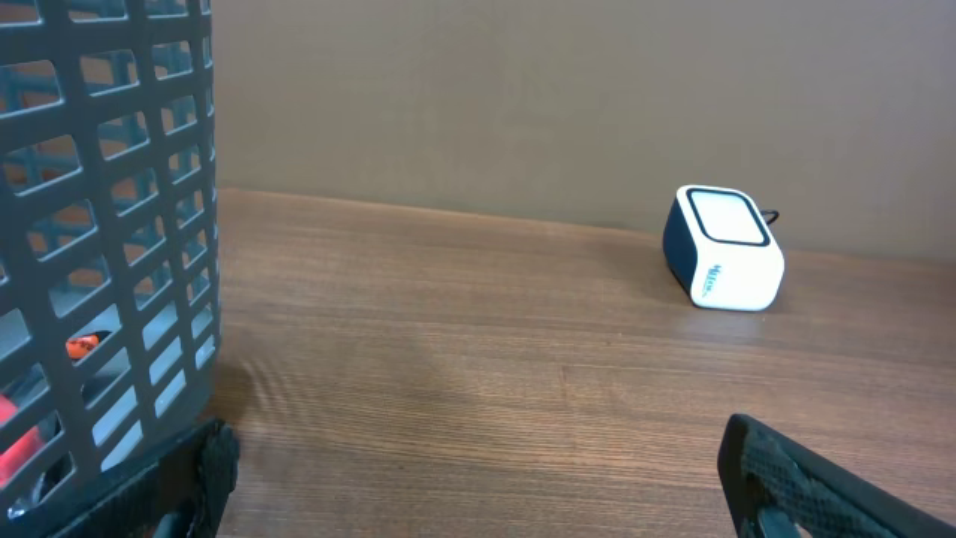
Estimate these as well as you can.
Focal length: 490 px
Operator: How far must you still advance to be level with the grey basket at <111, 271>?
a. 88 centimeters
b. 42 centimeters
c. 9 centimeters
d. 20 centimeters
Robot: c
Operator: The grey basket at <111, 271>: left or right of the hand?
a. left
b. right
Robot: a
